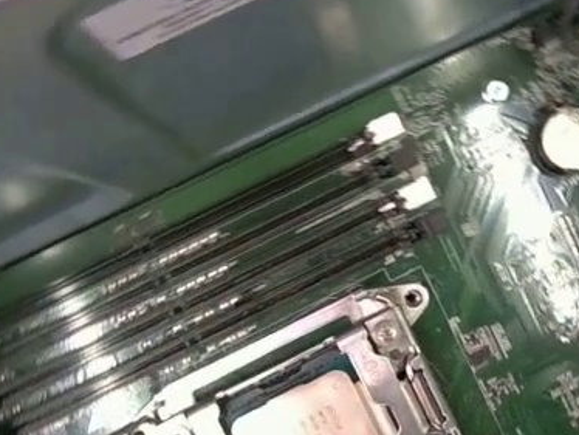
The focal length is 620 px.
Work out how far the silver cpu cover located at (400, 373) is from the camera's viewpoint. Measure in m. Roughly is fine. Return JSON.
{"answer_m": 0.18}
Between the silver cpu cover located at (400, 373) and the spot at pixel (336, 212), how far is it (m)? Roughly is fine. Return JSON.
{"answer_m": 0.05}
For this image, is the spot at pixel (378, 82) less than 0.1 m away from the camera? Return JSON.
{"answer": false}
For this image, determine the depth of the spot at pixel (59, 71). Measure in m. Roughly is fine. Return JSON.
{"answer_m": 0.08}
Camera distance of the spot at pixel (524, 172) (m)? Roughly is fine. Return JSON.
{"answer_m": 0.19}
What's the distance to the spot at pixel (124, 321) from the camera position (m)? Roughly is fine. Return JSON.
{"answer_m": 0.19}
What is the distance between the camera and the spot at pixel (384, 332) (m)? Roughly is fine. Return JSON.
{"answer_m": 0.18}
